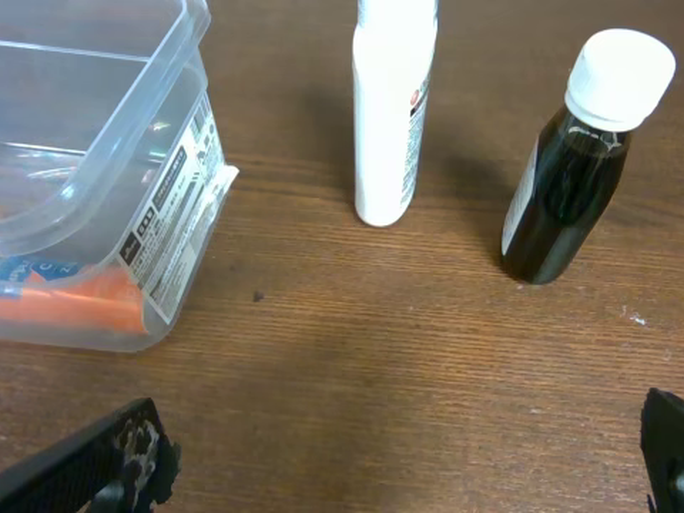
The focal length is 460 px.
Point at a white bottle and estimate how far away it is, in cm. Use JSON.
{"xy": [385, 54], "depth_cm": 16.9}
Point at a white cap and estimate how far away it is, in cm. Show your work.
Position in the image: (623, 70)
Edge pixels: (595, 127), (642, 33)
Span in the image = sqrt((642 - 595)^2 + (127 - 33)^2) = 105 px
Actual span: about 3.4 cm
Depth = focal length * actual span / span in the image = 460 * 3.4 / 105 = 14.9 cm
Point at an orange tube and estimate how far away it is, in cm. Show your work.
Position in the image: (100, 304)
Edge pixels: (36, 324), (42, 260)
Span in the image = sqrt((42 - 36)^2 + (324 - 260)^2) = 64 px
Actual span: about 2.8 cm
Depth = focal length * actual span / span in the image = 460 * 2.8 / 64 = 20.1 cm
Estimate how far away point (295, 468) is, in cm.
18.1
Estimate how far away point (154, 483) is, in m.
0.088
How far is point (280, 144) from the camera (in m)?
0.283
